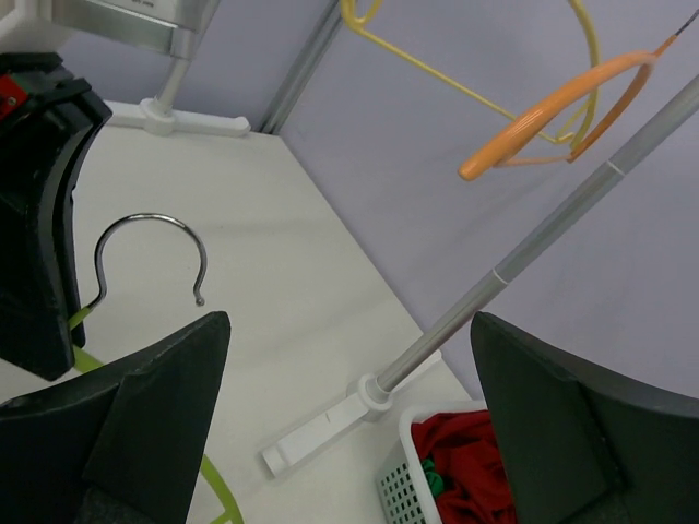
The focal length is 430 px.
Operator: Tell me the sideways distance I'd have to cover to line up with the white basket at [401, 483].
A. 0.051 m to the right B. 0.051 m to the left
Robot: A. 0.051 m to the right
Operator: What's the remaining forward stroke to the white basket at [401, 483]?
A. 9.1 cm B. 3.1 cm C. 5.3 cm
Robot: B. 3.1 cm
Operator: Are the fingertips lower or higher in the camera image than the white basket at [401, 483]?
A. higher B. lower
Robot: A. higher
